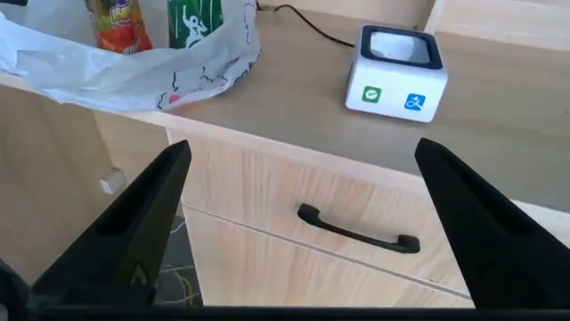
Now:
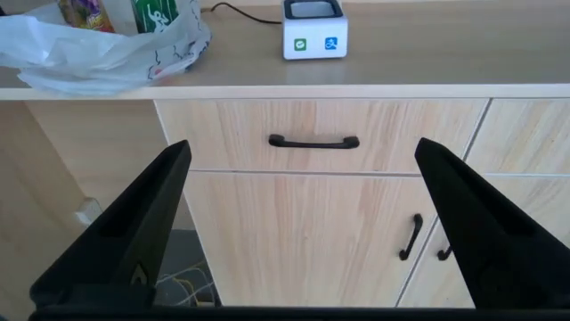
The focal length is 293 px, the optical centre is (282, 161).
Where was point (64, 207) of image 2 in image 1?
[92, 172]
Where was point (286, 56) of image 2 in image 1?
[348, 105]
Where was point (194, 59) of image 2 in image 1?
[227, 87]
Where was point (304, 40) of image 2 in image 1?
[378, 90]
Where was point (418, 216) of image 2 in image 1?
out of view
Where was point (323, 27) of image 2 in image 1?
[410, 79]
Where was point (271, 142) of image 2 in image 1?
[300, 214]
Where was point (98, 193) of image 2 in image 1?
[125, 165]
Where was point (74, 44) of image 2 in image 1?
[54, 55]
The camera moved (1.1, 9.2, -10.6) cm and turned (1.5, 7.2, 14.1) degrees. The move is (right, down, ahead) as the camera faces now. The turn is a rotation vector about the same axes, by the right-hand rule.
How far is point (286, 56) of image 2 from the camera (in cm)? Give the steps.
In image 1: (348, 105)
Lens distortion: small
With the camera's turn undone = (348, 105) rotated by (-1.5, -7.2, -14.1) degrees = (296, 104)
Parallax in y = 104 - 56 = 48 px
Pixels from centre = 104 - 161 = -57 px
Depth = (focal length * move down - pixels from centre * move ahead) / parallax = (293 * 9.2 - (-57) * (-10.6)) / 48 = (2695.6 - 604.2) / 48 = 2091.4 / 48 = 43.6 cm
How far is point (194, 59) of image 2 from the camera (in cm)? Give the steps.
In image 1: (227, 87)
Lens distortion: small
With the camera's turn undone = (227, 87) rotated by (-1.5, -7.2, -14.1) degrees = (172, 113)
Parallax in y = 113 - 59 = 54 px
Pixels from centre = 113 - 161 = -48 px
Depth = (focal length * move down - pixels from centre * move ahead) / parallax = (293 * 9.2 - (-48) * (-10.6)) / 54 = (2695.6 - 508.8) / 54 = 2186.8 / 54 = 40.5 cm
